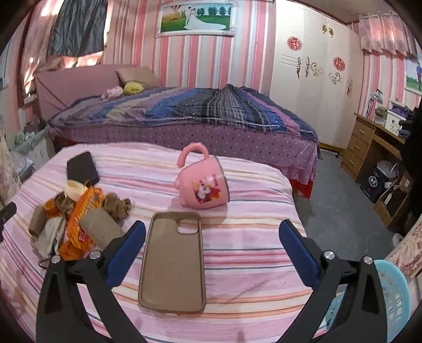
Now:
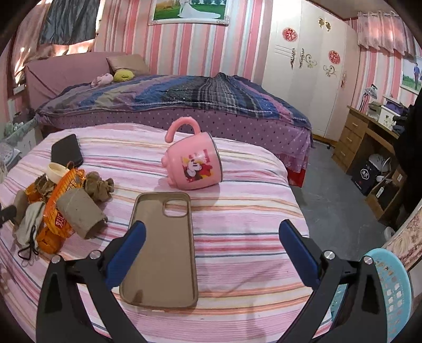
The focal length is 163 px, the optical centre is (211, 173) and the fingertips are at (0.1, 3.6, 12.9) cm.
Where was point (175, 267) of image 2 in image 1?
[187, 277]
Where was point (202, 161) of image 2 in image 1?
[211, 185]
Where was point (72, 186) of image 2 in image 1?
[91, 204]
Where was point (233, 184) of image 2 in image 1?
[240, 203]
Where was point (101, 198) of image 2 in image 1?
[120, 216]
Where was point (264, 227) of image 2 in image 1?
[267, 243]
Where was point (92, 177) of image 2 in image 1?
[111, 198]
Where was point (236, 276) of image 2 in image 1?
[240, 285]
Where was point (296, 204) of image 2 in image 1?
[299, 221]
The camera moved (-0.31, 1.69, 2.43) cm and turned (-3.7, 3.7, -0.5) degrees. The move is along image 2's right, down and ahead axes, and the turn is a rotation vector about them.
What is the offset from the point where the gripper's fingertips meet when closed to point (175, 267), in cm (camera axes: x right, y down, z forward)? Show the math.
In image 1: (187, 277)
Lens distortion: too large to triangulate
Estimated depth ≈ 14.1 cm
Right of the camera ≈ -3.6 cm
Down from the camera ≈ 9.5 cm
From the fingertips = (right, down, depth) − fingertips = (-3.6, 9.5, 14.1) − (0.1, 3.6, 12.9) = (-3.7, 5.9, 1.2) cm
Between the fingers? no
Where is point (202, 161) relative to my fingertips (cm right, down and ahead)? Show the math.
In image 1: (211, 185)
Lens distortion: small
Corrected for the turn = (211, 185) rotated by (3.7, -3.7, 0.5) degrees = (200, 174)
Parallax in y = 174 − 161 = 13 px
Pixels from centre = 174 − 173 = 1 px
Depth = (focal length × move down − pixels from centre × move ahead) / parallax = (163 × 1.69 − 1 × 2.43) / 13 = (275.47 − 2.43) / 13 = 273.04 / 13 = 21.0 cm
Right of the camera = (x − centre x) × depth / focal length = (202 − 211) × 21.0 / 163 = -1.2 cm
Down from the camera = (y − centre y) × depth / focal length = (161 − 173) × 21.0 / 163 = -1.5 cm
From the fingertips = (right, down, depth) − fingertips = (-1.2, -1.5, 21.0) − (0.1, 3.6, 12.9) = (-1.3, -5.1, 8.1) cm
Between the fingers? no
